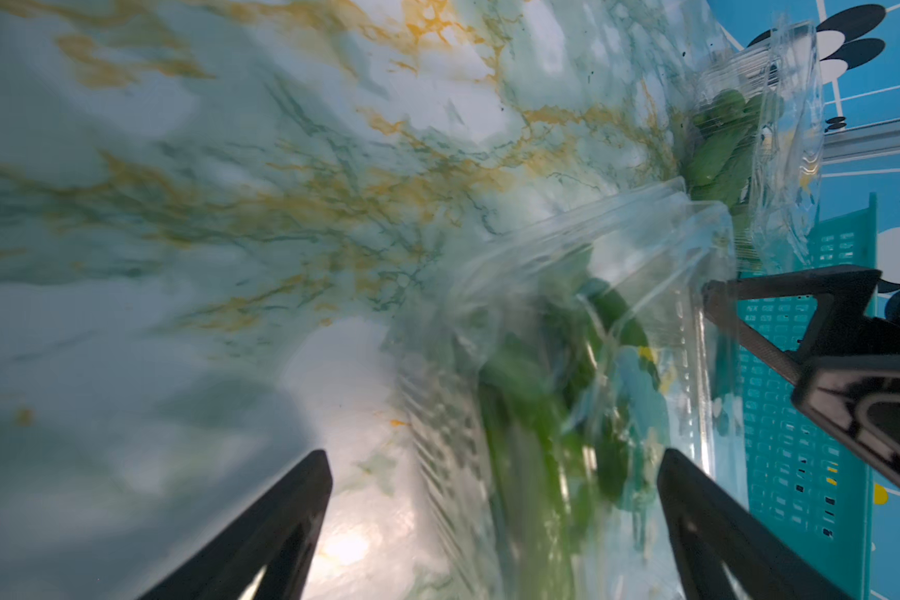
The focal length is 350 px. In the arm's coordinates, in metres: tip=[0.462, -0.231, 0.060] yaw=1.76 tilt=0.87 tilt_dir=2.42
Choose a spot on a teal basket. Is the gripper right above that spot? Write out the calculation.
Teal basket: pixel (810, 480)
Spot straight below the gripper: (408, 422)
Gap right in the picture ≈ 0.286 m
Gap up in the picture ≈ -0.092 m
Picture right, in the arm's axes = (cos(yaw), sin(yaw)) = (cos(1.76), sin(1.76)) = (-0.188, 0.982)
Picture up, in the arm's axes = (-sin(yaw), cos(yaw)) = (-0.982, -0.188)
Move = gap right · picture right + gap up · picture up = 0.286 · (-0.188, 0.982) + (-0.092) · (-0.982, -0.188) = (0.037, 0.298) m
Target = tip + move = (0.462, -0.231) + (0.037, 0.298) = (0.499, 0.067) m
Distance to move = √(0.037² + 0.298²) = 0.300 m
Lined up (within 0.02 m)? 0.300 ≥ 0.02, so no
